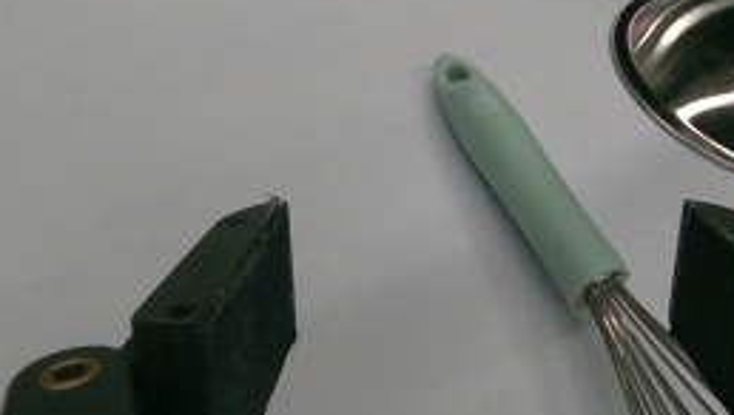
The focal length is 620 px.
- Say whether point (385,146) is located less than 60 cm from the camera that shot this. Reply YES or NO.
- YES
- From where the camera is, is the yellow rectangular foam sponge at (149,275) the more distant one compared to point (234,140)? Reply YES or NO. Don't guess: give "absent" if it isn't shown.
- absent
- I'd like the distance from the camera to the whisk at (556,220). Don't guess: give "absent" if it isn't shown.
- I'd say 20.0 cm.
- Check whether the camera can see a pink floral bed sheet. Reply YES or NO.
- NO
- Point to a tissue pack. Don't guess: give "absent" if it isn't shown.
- absent
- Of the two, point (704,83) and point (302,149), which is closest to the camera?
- point (302,149)
